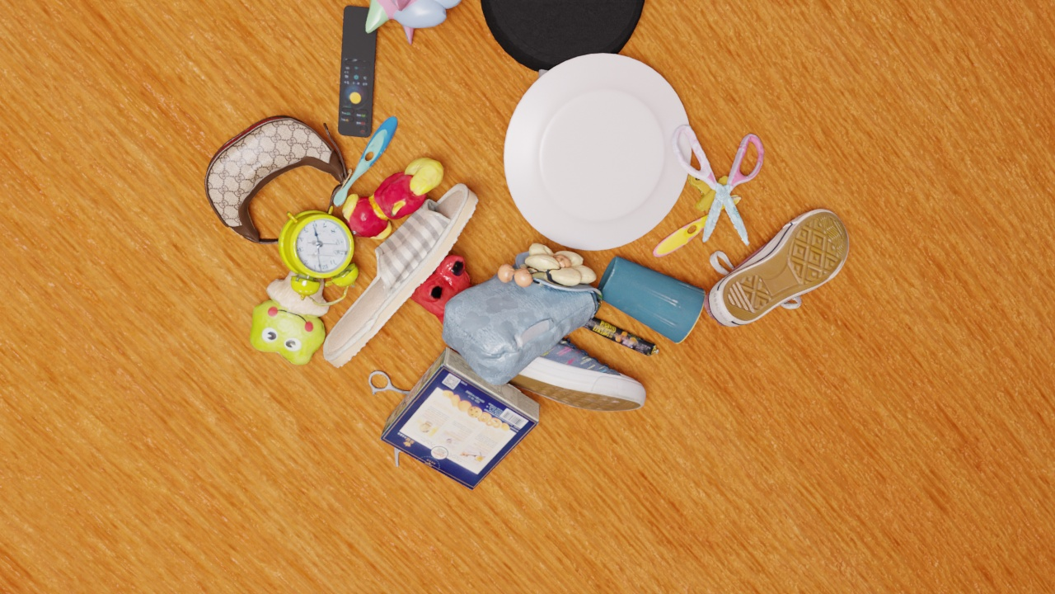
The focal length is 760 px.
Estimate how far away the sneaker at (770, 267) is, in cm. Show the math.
Edges: (704, 302), (848, 239)
Physical span across the view: about 20.1 cm
Span in the image = sqrt((848 - 704)^2 + (302 - 239)^2) = 157 px
Depth = focal length * physical span / span in the image = 760 * 20.1 / 157 = 97.3 cm
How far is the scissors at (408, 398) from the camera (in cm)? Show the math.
Edges: (445, 351), (395, 463)
Physical span across the view: about 15.9 cm
Span in the image = sqrt((445 - 395)^2 + (463 - 351)^2) = 123 px
Depth = focal length * physical span / span in the image = 760 * 15.9 / 123 = 98.2 cm
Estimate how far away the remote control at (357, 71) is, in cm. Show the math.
Edges: (362, 6), (355, 136)
Physical span across the view: about 15.8 cm
Span in the image = sqrt((362 - 355)^2 + (136 - 6)^2) = 130 px
Depth = focal length * physical span / span in the image = 760 * 15.8 / 130 = 92.4 cm
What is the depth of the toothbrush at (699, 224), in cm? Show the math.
Edges: (653, 255), (740, 200)
Physical span across the view: about 13.4 cm
Span in the image = sqrt((740 - 653)^2 + (255 - 200)^2) = 103 px
Depth = focal length * physical span / span in the image = 760 * 13.4 / 103 = 98.9 cm
